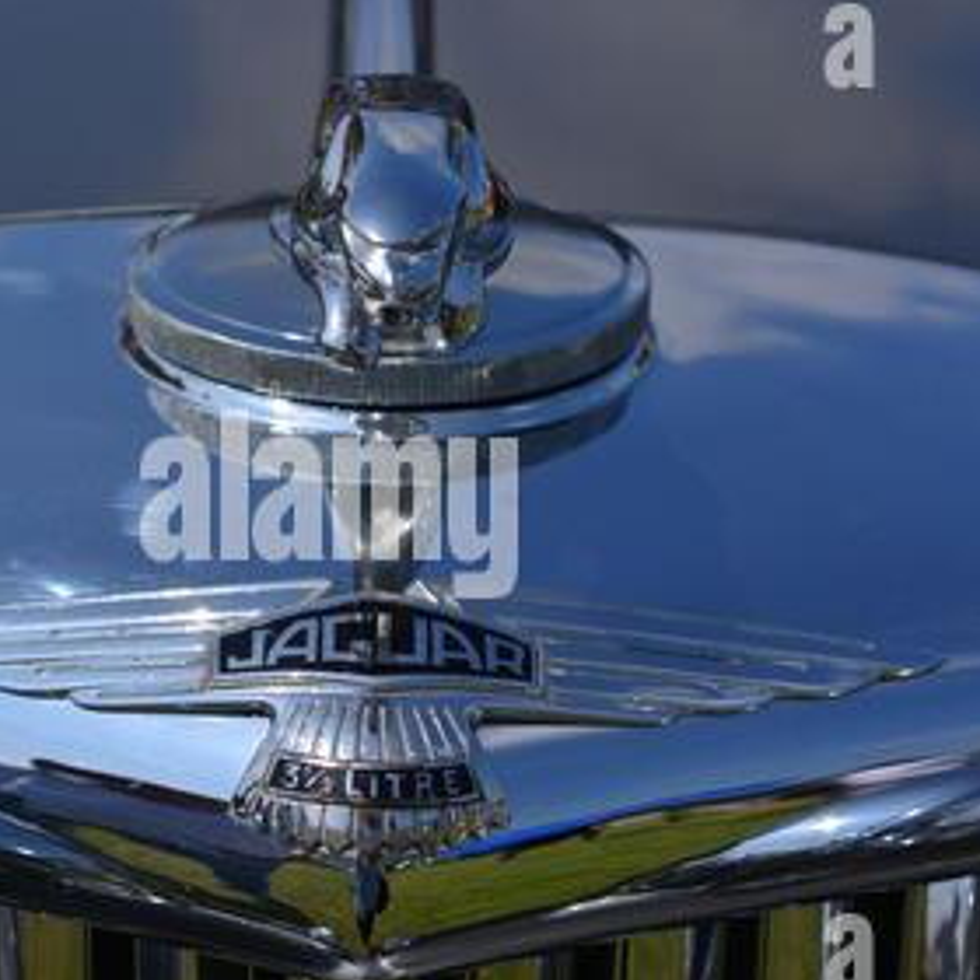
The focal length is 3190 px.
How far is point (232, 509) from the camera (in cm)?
42.4
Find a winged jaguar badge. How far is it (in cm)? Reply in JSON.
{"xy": [379, 687], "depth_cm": 40.7}
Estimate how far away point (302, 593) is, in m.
0.41
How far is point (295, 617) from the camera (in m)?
0.41
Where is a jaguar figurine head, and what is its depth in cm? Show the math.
Position in the image: (397, 218)
Opposite edges: (397, 351), (400, 78)
Size in the image = √((400 - 397)² + (351 - 78)²) = 273 px
Actual size ≈ 3.7 cm
Depth = focal length × actual size / size in the image = 3190 × 3.7 / 273 = 43.2 cm
